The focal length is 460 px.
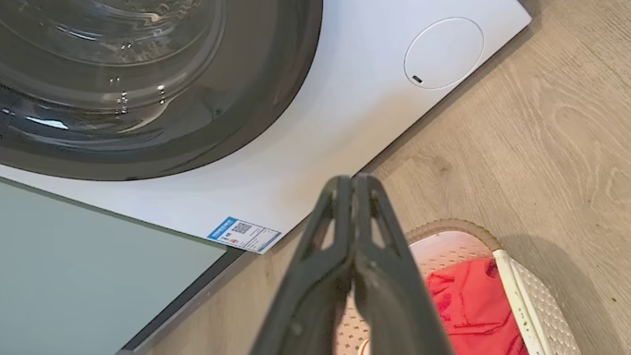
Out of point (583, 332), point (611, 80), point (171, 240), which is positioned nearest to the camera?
point (583, 332)

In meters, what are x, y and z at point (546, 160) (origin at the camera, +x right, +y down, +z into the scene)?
(0.276, -0.020, 0.531)

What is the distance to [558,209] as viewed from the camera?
1.652 ft

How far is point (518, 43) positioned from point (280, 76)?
1.147ft

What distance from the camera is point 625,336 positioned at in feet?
1.375

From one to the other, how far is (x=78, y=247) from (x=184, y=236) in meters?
0.165

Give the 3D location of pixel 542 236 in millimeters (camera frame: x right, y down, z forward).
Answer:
(254, 66, 508)

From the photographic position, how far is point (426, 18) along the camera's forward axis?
1.766 feet

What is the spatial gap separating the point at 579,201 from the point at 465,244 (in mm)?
156

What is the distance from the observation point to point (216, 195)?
0.722 metres

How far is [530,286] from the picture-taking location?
0.365 m

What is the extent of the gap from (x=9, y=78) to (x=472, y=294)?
552 millimetres

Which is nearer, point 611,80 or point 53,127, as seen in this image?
point 611,80

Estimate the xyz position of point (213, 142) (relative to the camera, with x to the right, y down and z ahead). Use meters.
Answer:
(-0.132, -0.046, 0.597)

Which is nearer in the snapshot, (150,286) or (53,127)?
(53,127)

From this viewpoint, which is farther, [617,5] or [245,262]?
[245,262]

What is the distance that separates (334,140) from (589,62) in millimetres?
354

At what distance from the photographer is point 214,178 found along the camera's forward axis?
68.9 centimetres

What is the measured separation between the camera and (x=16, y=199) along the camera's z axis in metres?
0.670

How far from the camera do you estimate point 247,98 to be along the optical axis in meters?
0.553

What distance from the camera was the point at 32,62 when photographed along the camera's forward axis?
52.4cm

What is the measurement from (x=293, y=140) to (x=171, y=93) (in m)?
0.178

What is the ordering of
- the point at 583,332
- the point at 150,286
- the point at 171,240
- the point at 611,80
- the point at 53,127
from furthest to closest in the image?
the point at 150,286 → the point at 171,240 → the point at 53,127 → the point at 611,80 → the point at 583,332
